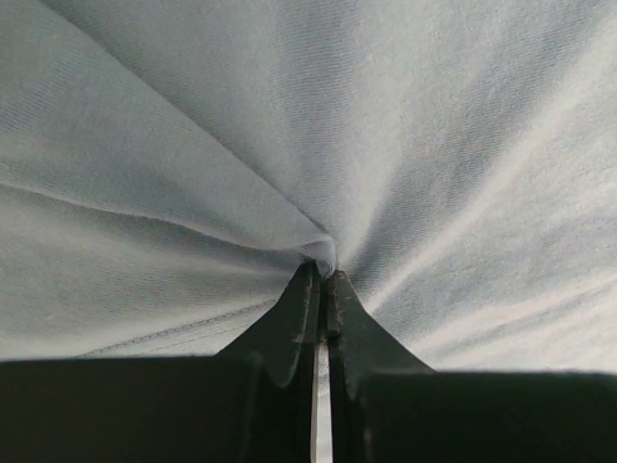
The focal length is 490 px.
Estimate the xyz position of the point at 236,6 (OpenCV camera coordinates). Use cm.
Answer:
(-1.4, -4.3, 9.4)

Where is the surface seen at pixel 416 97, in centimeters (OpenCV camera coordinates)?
(2.6, -3.2, 11.3)

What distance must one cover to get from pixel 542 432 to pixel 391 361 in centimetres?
4.9

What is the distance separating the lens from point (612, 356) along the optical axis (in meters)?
0.216

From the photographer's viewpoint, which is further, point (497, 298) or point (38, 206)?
point (497, 298)

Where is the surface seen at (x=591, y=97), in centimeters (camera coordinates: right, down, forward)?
(7.3, -3.4, 12.0)

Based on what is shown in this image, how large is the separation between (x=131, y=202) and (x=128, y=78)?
29 mm

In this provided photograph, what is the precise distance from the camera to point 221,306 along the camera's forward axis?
14.9 centimetres

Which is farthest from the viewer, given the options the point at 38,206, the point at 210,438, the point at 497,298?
the point at 497,298

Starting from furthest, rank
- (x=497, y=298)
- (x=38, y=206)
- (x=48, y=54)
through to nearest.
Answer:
(x=497, y=298) → (x=38, y=206) → (x=48, y=54)

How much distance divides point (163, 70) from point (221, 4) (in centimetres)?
1.8

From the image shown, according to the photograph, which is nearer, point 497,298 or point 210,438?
point 210,438

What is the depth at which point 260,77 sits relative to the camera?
0.105 metres

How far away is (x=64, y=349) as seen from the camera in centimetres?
14.9

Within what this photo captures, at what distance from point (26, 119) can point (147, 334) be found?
0.077 m

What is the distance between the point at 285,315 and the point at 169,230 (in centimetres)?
4.1

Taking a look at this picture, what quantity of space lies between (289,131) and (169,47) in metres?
0.031

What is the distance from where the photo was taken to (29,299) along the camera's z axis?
0.432ft

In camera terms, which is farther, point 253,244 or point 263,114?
point 253,244

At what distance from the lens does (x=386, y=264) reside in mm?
145

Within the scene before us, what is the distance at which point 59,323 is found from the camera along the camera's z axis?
5.51 inches

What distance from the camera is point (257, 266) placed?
14.0 centimetres

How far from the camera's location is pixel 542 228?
0.150 m
